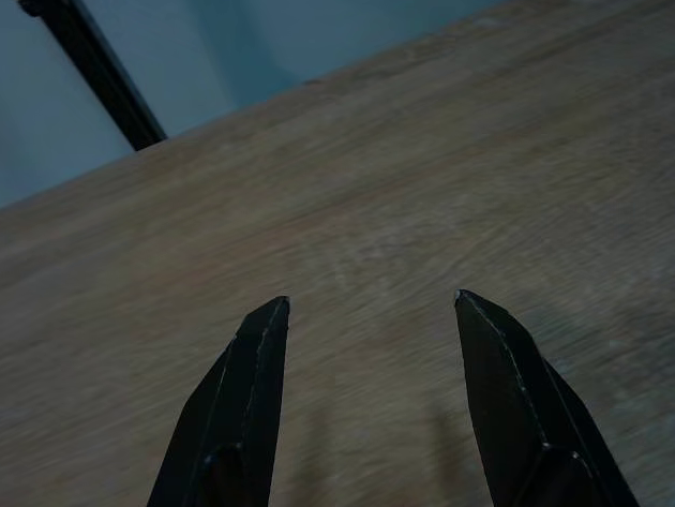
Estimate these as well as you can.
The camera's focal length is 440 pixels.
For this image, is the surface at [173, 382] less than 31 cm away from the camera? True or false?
true
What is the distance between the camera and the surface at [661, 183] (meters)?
0.220
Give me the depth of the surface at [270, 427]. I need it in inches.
3.3
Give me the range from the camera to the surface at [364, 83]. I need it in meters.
0.406
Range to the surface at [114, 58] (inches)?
30.0
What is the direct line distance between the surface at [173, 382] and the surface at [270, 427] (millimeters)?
151
